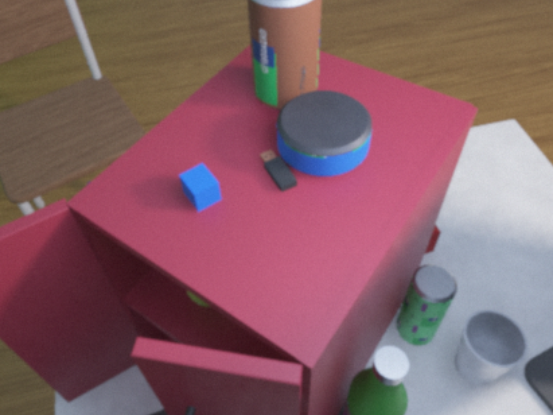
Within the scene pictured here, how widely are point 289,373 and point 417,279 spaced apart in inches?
12.89

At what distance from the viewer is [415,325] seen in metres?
0.675

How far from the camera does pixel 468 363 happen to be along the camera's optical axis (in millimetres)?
647

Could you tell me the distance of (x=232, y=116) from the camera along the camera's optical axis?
1.658 feet

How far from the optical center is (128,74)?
244.1 centimetres

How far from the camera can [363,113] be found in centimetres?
45.1

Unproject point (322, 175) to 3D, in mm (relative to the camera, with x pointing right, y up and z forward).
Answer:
(40, 29, 448)

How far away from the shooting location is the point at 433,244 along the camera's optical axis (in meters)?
0.792

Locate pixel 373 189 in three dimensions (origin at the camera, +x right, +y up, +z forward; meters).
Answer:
(0.084, 0.017, 0.444)

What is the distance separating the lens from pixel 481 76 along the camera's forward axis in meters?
2.353

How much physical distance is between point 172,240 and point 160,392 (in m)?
0.125

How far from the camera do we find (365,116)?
17.68 inches

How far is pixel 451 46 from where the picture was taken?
2.498 m

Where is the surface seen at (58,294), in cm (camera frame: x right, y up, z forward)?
(-22.5, -8.9, 51.2)
